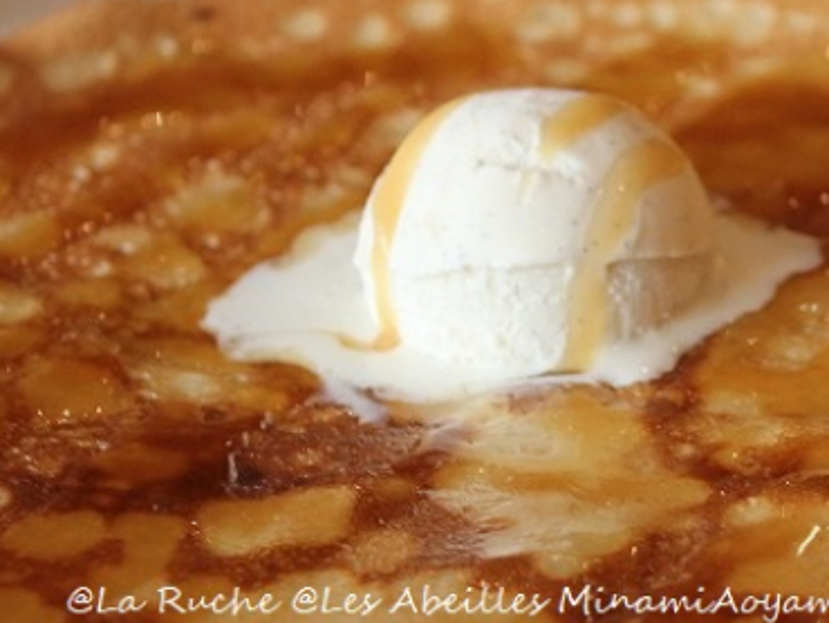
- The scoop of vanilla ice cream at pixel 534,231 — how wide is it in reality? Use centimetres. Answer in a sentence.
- The estimated width of the scoop of vanilla ice cream at pixel 534,231 is 4.5 centimeters.
